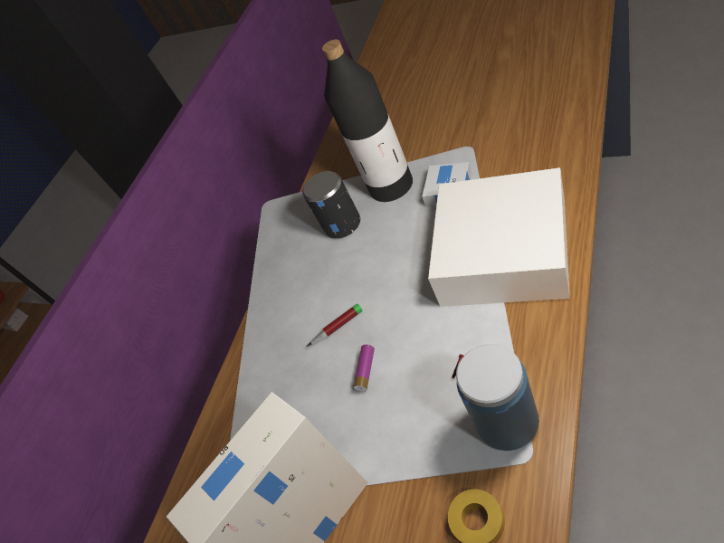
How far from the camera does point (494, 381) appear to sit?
691 mm

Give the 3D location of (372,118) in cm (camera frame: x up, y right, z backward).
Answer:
(25.5, 1.7, -100.2)

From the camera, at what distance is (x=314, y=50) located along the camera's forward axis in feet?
6.36

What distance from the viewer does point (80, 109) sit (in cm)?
206.2

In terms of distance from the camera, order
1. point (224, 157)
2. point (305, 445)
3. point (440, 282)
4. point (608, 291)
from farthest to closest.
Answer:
point (608, 291), point (224, 157), point (440, 282), point (305, 445)

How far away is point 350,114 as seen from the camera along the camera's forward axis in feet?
3.24

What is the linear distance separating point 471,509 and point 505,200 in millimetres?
456

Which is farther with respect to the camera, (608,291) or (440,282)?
(608,291)

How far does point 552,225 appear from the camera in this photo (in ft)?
2.88

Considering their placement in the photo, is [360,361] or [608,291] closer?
[360,361]

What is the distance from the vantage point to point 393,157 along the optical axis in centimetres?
107.4

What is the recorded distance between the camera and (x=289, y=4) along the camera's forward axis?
1.80 m

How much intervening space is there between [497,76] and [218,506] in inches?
39.62

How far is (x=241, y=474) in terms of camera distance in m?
0.65

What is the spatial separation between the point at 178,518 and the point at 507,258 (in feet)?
1.78

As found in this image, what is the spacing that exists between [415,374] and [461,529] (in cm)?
23.6

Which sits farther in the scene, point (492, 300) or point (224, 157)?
point (224, 157)

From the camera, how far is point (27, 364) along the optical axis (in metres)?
1.06

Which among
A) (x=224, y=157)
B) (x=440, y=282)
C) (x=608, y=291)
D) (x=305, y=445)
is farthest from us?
(x=608, y=291)

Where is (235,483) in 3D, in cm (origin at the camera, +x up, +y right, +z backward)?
(-22.6, -13.4, -64.2)

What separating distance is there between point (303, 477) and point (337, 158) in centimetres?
74.9

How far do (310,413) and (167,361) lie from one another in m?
0.58

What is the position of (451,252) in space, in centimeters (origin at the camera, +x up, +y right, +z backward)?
(2.8, 13.5, -91.2)
